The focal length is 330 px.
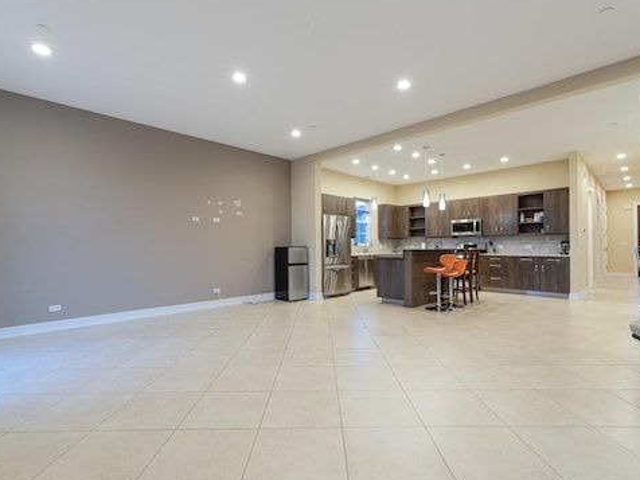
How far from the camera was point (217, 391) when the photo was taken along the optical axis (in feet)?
8.47

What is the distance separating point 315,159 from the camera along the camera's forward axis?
7.15 metres

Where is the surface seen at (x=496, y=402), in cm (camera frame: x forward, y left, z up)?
(232, -129, -119)

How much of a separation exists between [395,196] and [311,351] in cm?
796

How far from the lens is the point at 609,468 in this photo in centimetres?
160

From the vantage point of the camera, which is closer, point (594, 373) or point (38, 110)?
point (594, 373)

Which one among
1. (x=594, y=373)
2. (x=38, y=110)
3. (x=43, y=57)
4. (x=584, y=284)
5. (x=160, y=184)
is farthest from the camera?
(x=584, y=284)

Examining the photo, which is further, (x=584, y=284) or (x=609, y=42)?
(x=584, y=284)

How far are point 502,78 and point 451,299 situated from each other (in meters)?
3.68

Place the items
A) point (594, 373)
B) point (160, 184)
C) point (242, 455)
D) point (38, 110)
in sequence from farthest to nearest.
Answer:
1. point (160, 184)
2. point (38, 110)
3. point (594, 373)
4. point (242, 455)

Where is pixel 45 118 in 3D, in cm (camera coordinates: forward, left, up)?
(464, 380, 167)

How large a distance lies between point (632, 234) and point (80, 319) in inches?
618

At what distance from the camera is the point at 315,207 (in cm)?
711

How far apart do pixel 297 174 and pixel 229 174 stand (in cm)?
162

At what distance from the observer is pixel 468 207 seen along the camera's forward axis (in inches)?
341

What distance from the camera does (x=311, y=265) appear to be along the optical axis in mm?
7226

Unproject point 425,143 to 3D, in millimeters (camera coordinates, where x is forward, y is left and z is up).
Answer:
(6298, -2052, 1864)

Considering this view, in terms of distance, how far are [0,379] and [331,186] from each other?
279 inches

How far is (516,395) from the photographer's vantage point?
242 cm

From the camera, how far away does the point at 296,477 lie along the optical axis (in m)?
1.59

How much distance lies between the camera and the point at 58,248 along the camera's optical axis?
4676 mm

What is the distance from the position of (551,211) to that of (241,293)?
23.5 ft

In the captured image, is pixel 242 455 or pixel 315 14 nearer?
pixel 242 455
